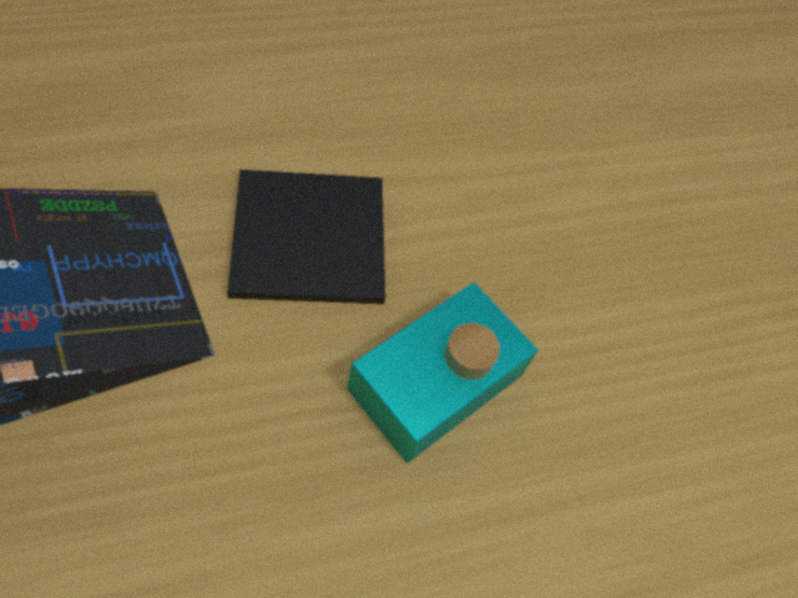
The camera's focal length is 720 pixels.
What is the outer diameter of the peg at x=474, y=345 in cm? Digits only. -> 2.2
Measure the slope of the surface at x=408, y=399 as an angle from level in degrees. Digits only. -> 0
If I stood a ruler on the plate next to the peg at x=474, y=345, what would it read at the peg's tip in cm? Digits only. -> 1.0
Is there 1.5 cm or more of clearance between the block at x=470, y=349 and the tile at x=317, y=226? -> yep
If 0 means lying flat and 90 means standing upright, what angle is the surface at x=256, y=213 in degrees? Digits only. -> 0
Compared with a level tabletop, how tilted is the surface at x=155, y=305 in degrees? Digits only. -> 23
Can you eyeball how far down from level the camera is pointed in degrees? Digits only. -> 59
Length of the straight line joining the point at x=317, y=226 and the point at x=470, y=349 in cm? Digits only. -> 11.1
